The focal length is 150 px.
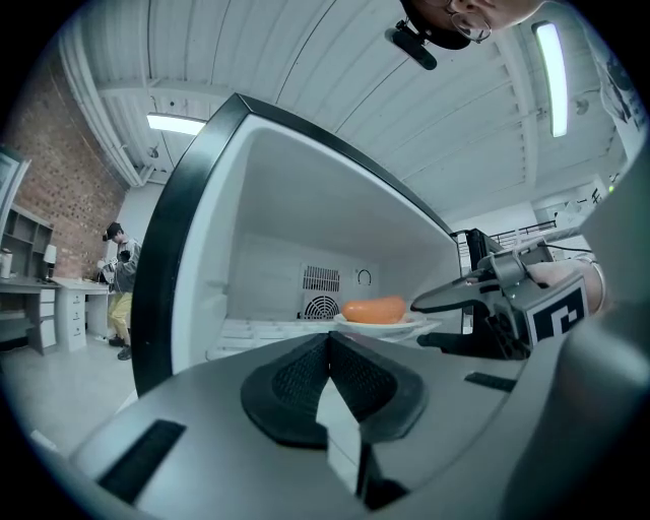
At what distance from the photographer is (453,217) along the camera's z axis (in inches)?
100.69

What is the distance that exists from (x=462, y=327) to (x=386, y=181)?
294 mm

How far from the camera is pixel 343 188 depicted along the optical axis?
0.468 feet

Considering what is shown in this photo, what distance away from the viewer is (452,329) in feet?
0.74

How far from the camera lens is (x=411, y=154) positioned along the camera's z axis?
1631 mm

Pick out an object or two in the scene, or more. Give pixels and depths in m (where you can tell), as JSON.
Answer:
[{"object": "person", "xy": [120, 275]}, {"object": "vent", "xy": [322, 300], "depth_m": 0.311}]

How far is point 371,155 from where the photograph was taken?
1763mm

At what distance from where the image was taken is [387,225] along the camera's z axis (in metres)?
0.21

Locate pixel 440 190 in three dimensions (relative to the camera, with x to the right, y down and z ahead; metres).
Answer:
(1.984, -1.191, 2.166)

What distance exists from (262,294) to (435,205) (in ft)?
11.46

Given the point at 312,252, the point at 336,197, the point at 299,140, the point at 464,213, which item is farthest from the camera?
the point at 464,213

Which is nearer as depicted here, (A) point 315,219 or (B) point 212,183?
(B) point 212,183

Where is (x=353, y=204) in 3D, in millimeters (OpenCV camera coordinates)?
(32, -62, 167)

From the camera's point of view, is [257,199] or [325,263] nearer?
[257,199]

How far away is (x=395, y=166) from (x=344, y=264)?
7.339 ft

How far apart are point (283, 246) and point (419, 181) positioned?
2680 mm

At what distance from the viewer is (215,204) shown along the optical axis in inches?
2.47

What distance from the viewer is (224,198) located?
7.5 cm
